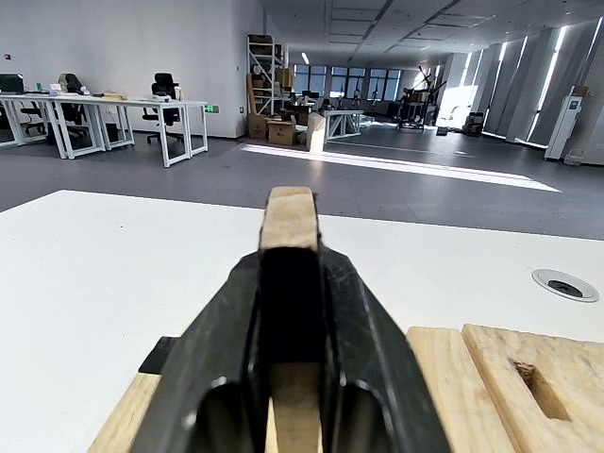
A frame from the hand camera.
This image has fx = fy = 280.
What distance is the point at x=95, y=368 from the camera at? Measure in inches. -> 8.5 in.
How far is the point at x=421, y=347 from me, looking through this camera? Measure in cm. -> I'd estimate 17.9 cm.
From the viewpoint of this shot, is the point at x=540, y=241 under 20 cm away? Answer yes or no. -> No
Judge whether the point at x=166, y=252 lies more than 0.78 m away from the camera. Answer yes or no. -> No
